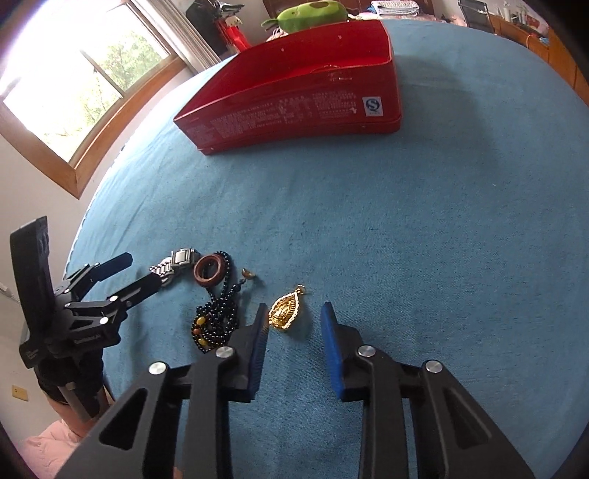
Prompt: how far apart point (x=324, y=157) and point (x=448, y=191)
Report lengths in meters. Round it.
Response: 0.11

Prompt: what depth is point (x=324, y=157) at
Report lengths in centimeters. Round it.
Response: 18

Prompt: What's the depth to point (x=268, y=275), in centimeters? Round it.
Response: 16

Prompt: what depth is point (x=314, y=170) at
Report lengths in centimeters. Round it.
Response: 18

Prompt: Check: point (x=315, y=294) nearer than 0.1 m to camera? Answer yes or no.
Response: no

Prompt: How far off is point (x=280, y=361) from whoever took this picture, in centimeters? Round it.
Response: 13

